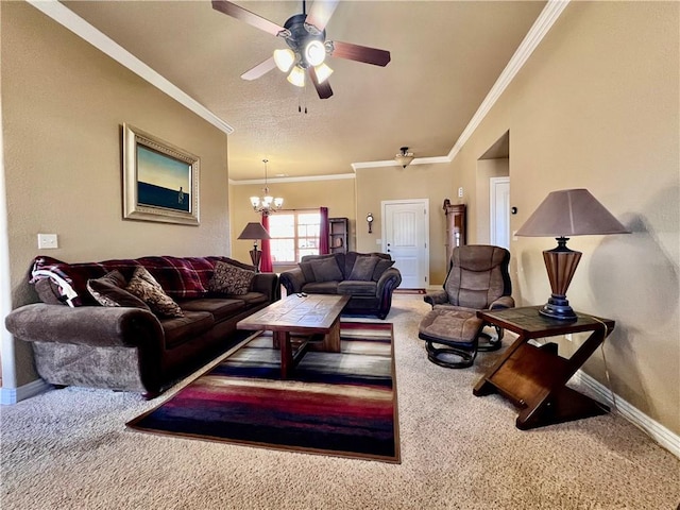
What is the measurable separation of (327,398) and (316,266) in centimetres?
295

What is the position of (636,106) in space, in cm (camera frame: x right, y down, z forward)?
(161, -81, 158)

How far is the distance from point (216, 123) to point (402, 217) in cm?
399

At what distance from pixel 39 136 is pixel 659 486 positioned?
4066mm

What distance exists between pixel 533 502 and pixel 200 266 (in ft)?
11.4

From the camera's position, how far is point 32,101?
2.07 metres

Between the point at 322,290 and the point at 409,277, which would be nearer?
the point at 322,290

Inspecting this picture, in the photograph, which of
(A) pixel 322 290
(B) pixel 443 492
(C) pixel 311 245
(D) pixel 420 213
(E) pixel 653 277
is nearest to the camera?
(B) pixel 443 492

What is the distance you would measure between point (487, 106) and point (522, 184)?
56.2 inches

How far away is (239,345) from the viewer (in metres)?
3.01

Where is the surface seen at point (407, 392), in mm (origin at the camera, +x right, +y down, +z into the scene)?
(469, 956, 2021)

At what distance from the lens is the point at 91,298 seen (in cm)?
206

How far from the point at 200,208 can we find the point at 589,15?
4.12 metres

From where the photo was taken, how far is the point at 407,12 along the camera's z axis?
2211mm

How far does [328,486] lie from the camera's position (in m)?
1.26

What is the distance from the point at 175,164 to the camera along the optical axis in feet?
11.3

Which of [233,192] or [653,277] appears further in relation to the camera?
[233,192]

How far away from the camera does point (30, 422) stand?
1.73 metres

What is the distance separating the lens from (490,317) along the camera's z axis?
1.93 meters

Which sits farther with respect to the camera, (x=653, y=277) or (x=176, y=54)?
(x=176, y=54)

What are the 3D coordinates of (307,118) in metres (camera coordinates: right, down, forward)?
(-0.46, -1.93, 4.11)

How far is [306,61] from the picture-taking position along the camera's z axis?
2076 mm

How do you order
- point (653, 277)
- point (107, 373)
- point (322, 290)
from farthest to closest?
1. point (322, 290)
2. point (107, 373)
3. point (653, 277)
